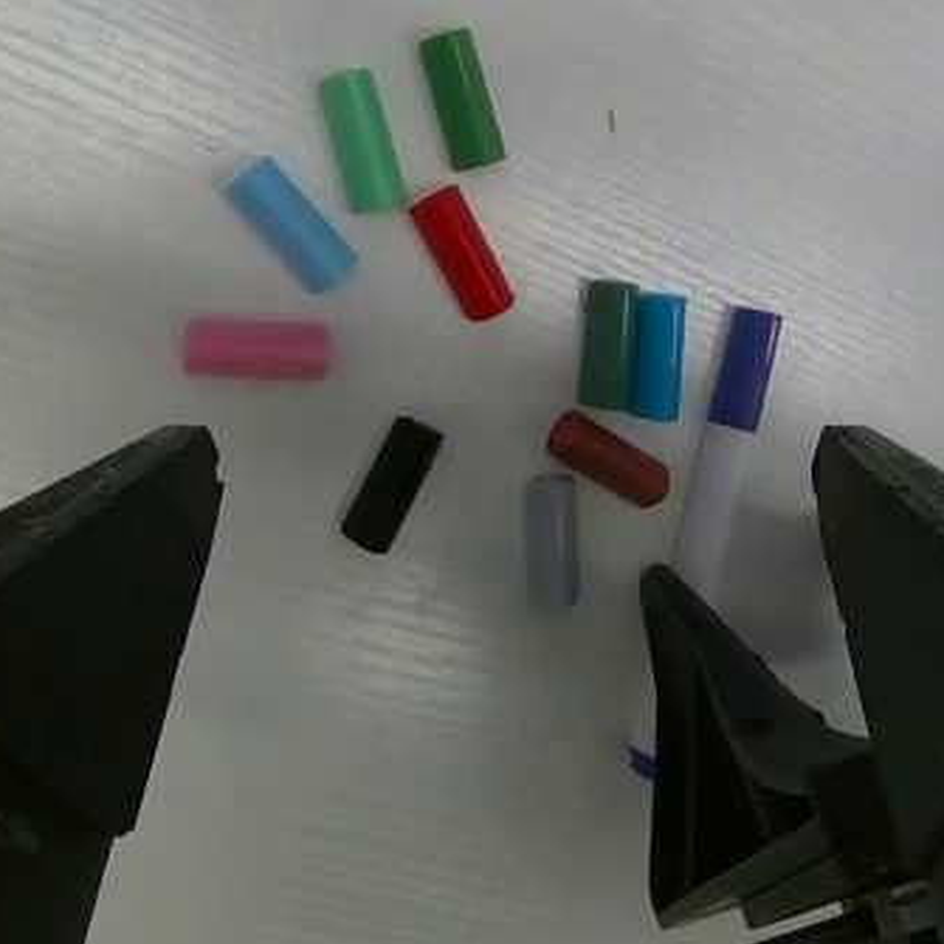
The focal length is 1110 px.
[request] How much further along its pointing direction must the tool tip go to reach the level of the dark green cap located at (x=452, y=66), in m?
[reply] 0.114
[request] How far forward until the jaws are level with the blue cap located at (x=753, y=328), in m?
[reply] 0.090
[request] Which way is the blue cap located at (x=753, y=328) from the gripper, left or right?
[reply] right
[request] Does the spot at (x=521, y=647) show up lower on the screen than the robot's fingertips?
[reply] Yes
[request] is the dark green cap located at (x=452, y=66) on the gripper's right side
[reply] No
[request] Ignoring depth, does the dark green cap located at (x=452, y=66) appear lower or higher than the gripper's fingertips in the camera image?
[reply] Higher
